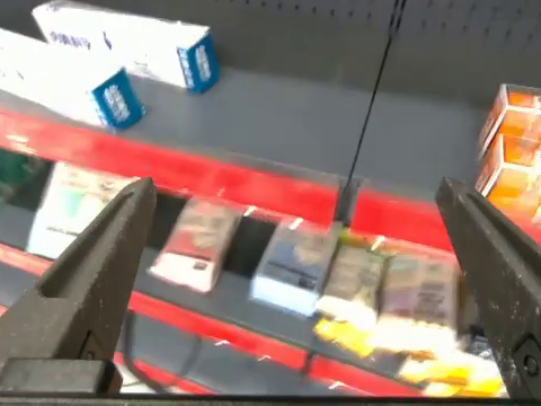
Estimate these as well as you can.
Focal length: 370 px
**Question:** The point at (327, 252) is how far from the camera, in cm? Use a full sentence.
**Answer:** The estimated depth of the point at (327, 252) from the camera is 70.1 cm.

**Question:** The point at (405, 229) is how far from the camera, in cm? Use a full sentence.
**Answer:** The estimated depth of the point at (405, 229) from the camera is 27.9 cm.

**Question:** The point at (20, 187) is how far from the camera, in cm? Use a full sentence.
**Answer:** The estimated depth of the point at (20, 187) from the camera is 85.8 cm.

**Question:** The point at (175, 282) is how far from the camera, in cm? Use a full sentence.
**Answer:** The estimated depth of the point at (175, 282) from the camera is 69.3 cm.

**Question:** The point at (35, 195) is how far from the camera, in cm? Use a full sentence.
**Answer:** The estimated depth of the point at (35, 195) from the camera is 84.6 cm.

